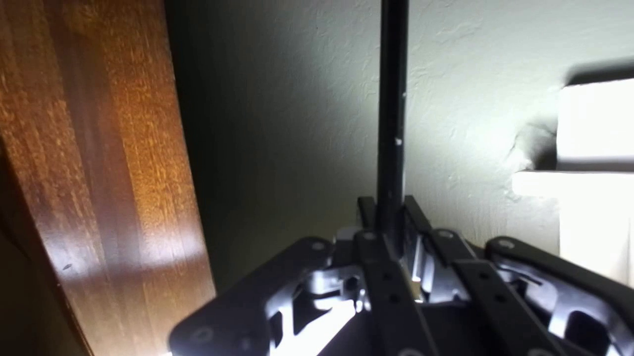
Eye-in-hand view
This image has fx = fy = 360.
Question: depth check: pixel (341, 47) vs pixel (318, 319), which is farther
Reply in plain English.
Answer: pixel (341, 47)

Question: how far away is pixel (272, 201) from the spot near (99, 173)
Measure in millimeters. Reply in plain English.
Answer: Around 346 mm.

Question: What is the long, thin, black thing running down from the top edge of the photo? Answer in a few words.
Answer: A black rod or pole

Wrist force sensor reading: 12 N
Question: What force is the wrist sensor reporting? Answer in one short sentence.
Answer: The wrist force sensor is reporting 12 N.

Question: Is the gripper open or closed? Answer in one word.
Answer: Closed

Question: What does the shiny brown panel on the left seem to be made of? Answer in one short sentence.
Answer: It seems to be made of polished or varnished wood.

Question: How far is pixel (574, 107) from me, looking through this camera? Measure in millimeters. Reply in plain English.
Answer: I'd say 275 mm.

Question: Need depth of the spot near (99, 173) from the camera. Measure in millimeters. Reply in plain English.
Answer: Close to 239 mm.

